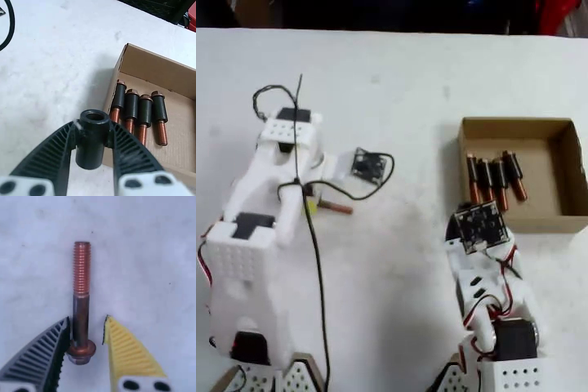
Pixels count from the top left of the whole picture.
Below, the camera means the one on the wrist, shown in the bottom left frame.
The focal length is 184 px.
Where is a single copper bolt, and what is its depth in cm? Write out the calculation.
Position in the image: (81, 290)
Endpoints: (80, 364), (88, 242)
Size in the image = sqrt((88 - 80)**2 + (364 - 242)**2) = 122 px
Physical size ~ 7.8 cm
Depth = focal length * physical size / size in the image = 184 * 7.8 / 122 = 11.8 cm
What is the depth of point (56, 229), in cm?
10.2
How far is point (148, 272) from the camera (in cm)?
11.9
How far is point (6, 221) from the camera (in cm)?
9.7
